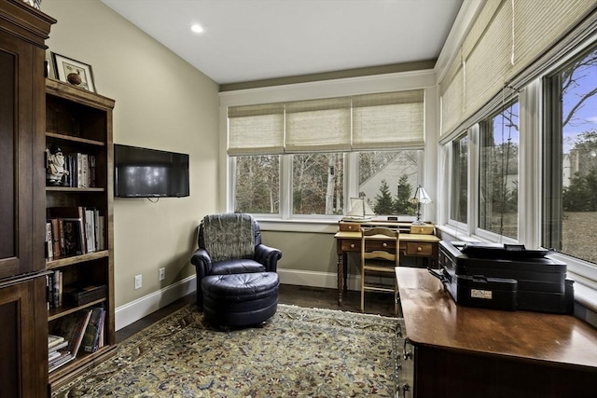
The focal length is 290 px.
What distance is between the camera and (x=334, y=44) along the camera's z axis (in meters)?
3.04

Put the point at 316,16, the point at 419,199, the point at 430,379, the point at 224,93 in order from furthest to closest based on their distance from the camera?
1. the point at 224,93
2. the point at 419,199
3. the point at 316,16
4. the point at 430,379

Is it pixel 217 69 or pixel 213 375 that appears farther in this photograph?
pixel 217 69

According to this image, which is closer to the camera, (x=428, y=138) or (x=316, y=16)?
(x=316, y=16)

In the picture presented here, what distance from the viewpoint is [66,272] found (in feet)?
7.11

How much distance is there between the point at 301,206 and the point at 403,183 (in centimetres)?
135

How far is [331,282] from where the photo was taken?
3.74 m

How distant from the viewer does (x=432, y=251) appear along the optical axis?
2.94 m

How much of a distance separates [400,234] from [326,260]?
1025mm

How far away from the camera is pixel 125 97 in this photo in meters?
2.66

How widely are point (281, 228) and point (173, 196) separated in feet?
4.72

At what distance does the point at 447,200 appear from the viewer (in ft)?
10.7

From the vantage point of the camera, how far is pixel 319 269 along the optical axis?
12.4 feet

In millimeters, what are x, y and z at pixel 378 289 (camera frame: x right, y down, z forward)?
(832, 944, 3029)

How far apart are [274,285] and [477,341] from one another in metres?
1.93

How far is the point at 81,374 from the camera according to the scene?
6.28 ft

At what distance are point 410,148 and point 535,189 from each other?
6.71 ft

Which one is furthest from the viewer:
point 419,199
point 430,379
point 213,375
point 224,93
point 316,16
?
point 224,93

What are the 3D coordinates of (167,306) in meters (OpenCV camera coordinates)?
(-1.42, 1.16, 3.15)

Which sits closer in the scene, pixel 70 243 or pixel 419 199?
pixel 70 243

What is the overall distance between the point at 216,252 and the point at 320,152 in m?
1.79

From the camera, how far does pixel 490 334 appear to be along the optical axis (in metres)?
1.01

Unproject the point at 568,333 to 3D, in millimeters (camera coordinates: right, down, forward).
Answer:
(942, 469, 1014)
